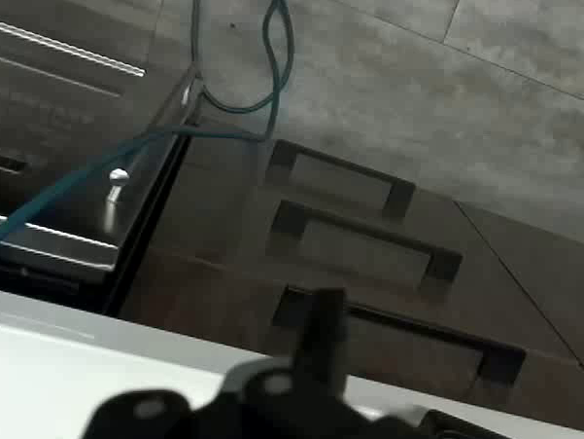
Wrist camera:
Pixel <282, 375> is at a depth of 11.9 centimetres.
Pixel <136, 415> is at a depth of 10.9 centimetres.
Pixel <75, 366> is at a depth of 47.2 centimetres.
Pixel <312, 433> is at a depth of 10.0 centimetres.
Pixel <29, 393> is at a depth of 47.7 centimetres.
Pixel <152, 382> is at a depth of 47.8 centimetres.
